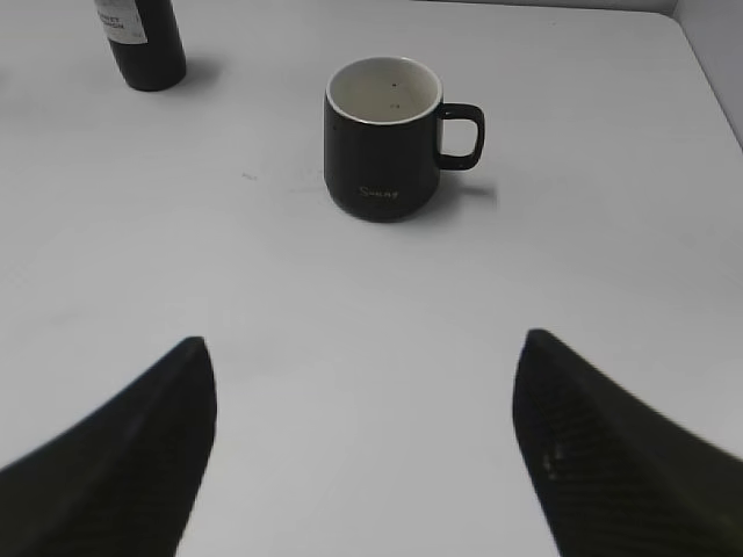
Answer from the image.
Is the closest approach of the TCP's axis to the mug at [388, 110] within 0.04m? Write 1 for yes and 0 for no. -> 1
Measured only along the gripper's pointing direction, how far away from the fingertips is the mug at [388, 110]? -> The mug at [388, 110]: 35.0cm.
